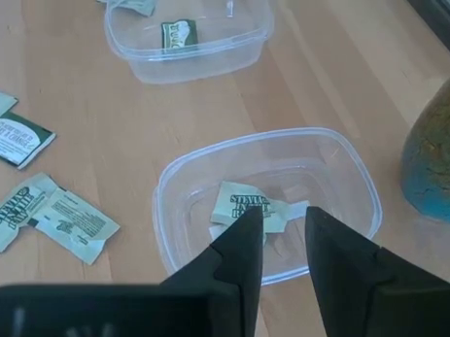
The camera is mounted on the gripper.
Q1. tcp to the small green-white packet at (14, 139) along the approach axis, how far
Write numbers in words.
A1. Sixteen centimetres

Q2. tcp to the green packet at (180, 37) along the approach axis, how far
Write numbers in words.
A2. Twenty-five centimetres

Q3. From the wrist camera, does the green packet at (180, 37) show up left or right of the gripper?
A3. Left

